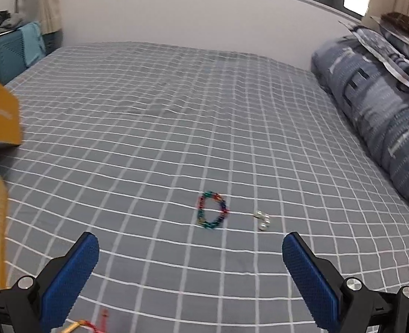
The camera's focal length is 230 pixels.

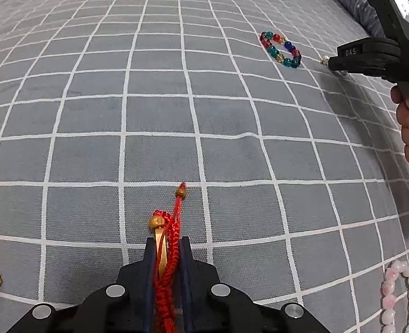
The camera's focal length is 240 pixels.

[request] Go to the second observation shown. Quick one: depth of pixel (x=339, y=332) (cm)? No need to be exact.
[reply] 11
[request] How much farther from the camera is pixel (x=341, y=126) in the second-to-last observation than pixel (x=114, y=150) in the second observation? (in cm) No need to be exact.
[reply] 59
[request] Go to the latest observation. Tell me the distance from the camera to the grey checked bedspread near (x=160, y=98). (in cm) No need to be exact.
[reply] 17
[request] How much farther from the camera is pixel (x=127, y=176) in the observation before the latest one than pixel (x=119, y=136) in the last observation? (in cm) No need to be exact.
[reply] 25
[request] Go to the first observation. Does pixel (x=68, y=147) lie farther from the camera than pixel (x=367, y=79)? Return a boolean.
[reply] False
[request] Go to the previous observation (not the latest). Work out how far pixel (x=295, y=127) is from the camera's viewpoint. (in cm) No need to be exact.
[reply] 66
